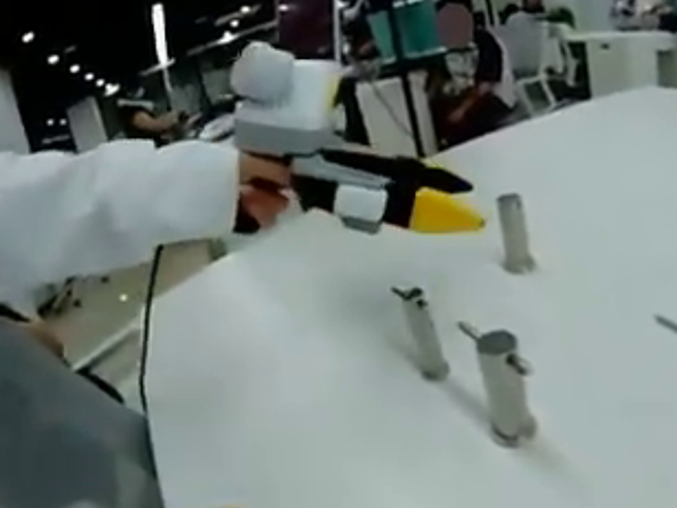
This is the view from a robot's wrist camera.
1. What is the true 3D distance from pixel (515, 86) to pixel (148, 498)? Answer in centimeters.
257.8
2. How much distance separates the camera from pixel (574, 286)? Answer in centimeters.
32.3
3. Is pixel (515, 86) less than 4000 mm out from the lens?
Yes.
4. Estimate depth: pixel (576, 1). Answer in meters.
4.518
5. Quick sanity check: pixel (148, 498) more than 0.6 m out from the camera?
No.
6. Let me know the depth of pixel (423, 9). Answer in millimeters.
1781
